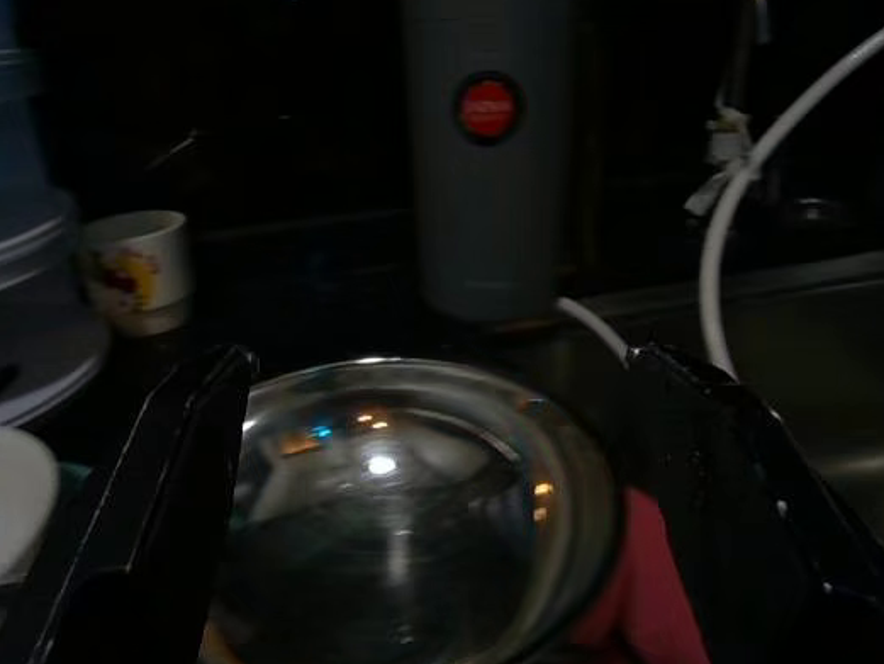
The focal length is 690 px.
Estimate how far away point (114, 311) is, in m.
0.510
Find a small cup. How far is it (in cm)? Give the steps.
Pixel: (136, 260)
Endpoints: (86, 280), (189, 268)
Apparent span = sqrt((189 - 86)**2 + (280 - 268)**2) = 104 px
Actual span ~ 7.3 cm
Depth = focal length * actual span / apparent span = 690 * 7.3 / 104 = 48.4 cm
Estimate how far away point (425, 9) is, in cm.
44.1
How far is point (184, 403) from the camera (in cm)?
8.2
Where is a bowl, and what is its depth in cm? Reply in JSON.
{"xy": [426, 523], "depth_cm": 25.3}
